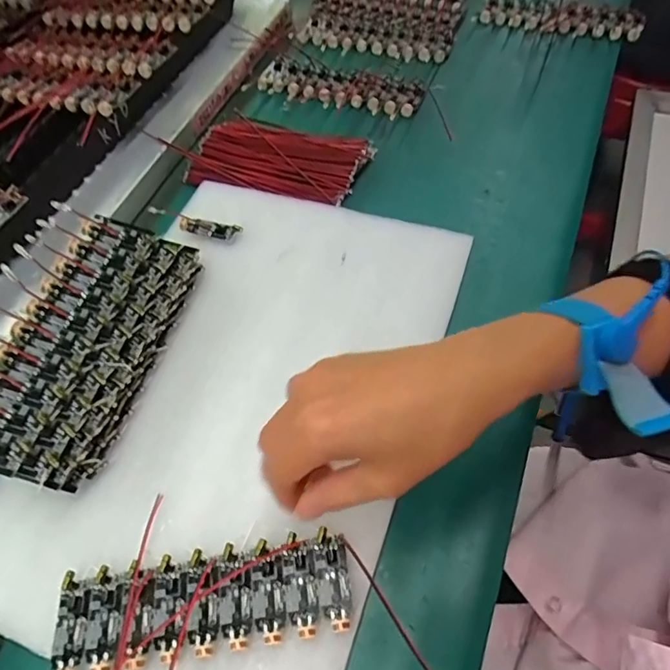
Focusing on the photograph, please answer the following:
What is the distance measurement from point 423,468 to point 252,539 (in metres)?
0.106

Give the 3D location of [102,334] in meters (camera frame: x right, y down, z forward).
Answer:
(-0.135, 0.000, 0.296)

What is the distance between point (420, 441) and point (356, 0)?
0.550 meters

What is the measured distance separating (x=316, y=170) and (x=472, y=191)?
0.123 m

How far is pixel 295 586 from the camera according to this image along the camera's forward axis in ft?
0.800

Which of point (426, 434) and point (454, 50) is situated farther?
point (454, 50)

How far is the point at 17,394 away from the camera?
0.898ft

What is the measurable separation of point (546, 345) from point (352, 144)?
26.5 cm

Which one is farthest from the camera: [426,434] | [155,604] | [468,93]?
[468,93]

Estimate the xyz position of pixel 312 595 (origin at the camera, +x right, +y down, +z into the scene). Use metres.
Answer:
(-0.011, 0.123, 0.241)

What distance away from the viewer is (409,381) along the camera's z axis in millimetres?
206

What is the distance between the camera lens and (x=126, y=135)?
442 millimetres

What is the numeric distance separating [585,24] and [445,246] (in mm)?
335

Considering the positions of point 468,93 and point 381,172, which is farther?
point 468,93

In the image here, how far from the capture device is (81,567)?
0.846ft

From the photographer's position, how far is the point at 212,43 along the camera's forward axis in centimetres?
51.5

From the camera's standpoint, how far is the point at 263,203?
393 mm

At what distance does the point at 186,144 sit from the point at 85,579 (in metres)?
0.346

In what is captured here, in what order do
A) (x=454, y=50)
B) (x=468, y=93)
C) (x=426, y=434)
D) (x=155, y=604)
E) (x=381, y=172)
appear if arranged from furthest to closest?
(x=454, y=50), (x=468, y=93), (x=381, y=172), (x=155, y=604), (x=426, y=434)

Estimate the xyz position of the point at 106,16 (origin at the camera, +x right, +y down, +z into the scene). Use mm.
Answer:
(-212, -296, 475)

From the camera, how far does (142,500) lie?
0.898ft

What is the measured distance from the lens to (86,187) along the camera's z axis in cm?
41.2

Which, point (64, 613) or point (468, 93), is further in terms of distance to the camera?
point (468, 93)
